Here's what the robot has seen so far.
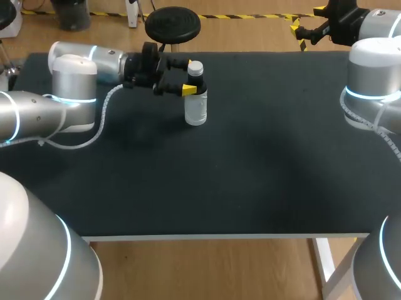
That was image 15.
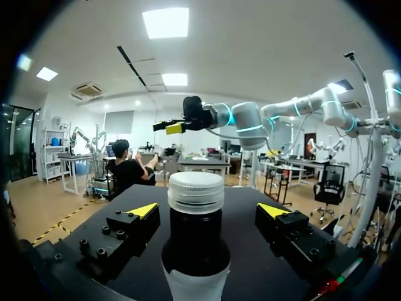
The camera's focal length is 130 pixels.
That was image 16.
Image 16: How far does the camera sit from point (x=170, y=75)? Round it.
About 2.2 m.

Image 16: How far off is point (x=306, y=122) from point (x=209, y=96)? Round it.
Estimated: 4.3 m.

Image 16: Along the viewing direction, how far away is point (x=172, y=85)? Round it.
Looks like 2.7 m.

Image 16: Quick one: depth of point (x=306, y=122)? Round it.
Roughly 4.3 m from the viewpoint.

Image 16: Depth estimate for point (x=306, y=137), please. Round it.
Approximately 4.3 m.

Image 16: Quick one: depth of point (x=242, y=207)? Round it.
About 0.5 m.

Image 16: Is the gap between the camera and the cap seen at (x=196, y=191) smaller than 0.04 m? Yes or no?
No

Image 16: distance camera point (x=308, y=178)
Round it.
That's 4.1 m.

